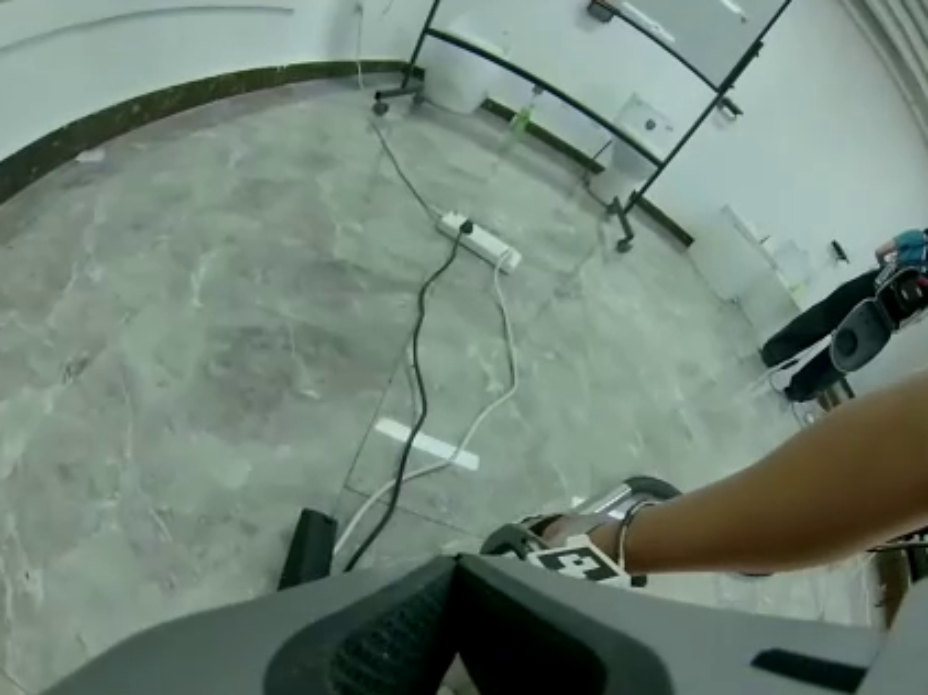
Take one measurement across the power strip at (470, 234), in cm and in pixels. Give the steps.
True size ≈ 24.0 cm
Opposite edges: (441, 215), (516, 265)
Size in pixels = √((516 - 441)² + (265 - 215)²) = 90 px
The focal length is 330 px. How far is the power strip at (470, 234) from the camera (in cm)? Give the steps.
Distance = focal length · true size / size in pixels = 330 · 24.0 / 90 = 88.0 cm
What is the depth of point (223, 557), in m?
0.310
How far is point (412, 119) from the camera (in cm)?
131.2
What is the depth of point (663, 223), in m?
2.361
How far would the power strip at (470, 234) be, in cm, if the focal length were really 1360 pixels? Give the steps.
Distance = focal length · true size / size in pixels = 1360 · 24.0 / 90 = 362.7 cm
